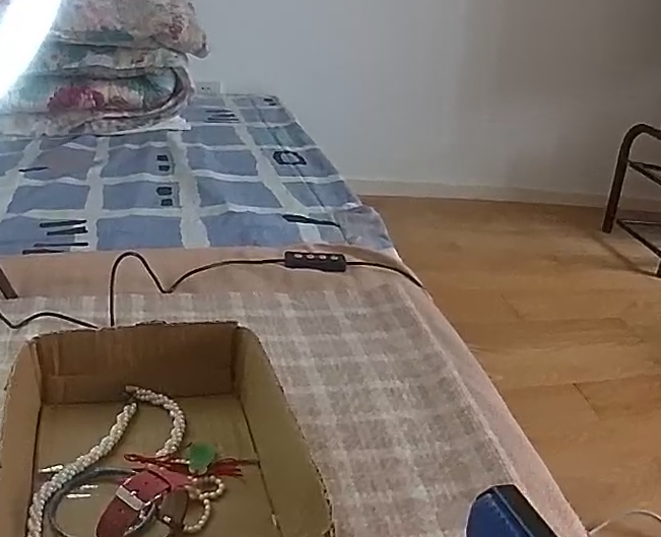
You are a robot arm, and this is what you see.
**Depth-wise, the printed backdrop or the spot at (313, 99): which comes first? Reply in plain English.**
I'd need a view that shows the printed backdrop, and this one doesn't.

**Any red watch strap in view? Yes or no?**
Yes.

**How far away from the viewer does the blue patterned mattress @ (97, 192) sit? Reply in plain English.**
The blue patterned mattress @ (97, 192) sits about 0.92 metres away.

